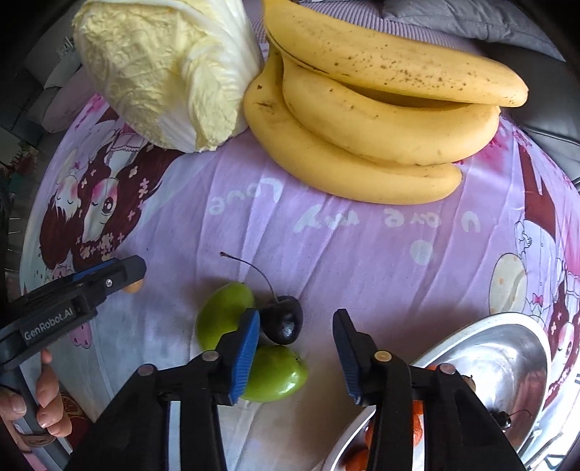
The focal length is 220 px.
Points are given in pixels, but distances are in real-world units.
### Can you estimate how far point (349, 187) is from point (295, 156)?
around 0.04 m

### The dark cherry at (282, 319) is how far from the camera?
around 0.12 m

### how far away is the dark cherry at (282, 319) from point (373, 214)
around 0.09 m

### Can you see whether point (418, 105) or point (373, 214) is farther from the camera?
point (373, 214)

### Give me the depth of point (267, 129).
around 0.12 m

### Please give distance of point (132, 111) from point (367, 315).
around 0.20 m

